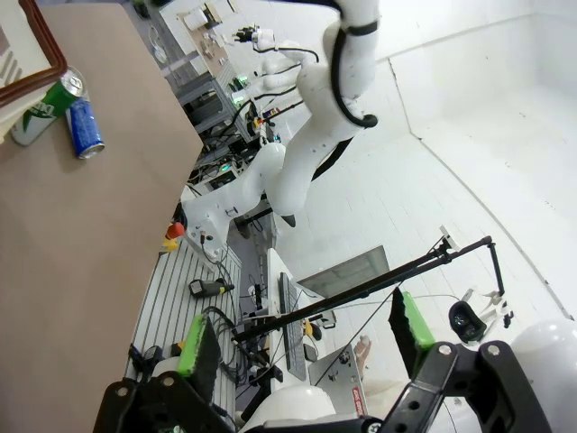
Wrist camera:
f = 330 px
Depth estimate for the surface at <275, 105>, please. Use m. Just the number. Answer: 3.49
camera to the surface at <234, 130> distance pls
Use m. Just the number. Answer: 2.60
Give the depth of the surface at <390, 114> relative to the camera. Use m. Just the number. Answer: 4.07
